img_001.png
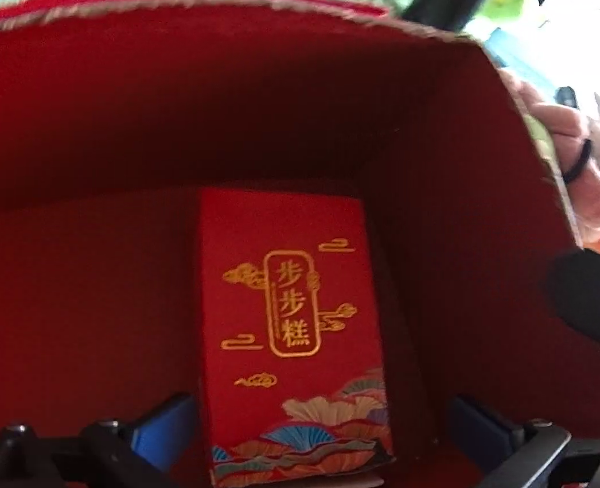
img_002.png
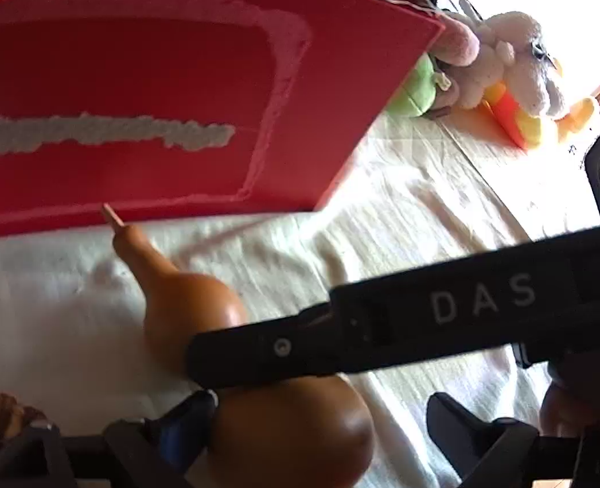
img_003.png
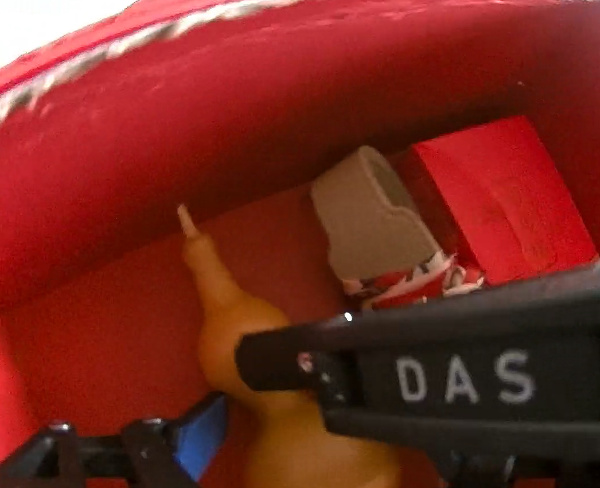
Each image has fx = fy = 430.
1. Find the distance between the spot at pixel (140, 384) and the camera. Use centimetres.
around 17.4 cm
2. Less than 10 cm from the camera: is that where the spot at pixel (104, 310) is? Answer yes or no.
no
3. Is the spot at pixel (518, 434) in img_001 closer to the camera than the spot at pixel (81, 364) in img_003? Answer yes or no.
yes
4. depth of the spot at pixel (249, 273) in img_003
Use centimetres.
around 18.9 cm
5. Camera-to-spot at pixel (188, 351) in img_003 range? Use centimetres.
around 18.0 cm
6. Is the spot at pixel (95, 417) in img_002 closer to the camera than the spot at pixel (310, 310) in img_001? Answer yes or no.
yes
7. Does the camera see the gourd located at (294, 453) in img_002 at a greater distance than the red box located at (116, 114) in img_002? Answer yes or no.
no
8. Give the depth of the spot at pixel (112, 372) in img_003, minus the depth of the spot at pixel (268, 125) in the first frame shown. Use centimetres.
-3.3 cm
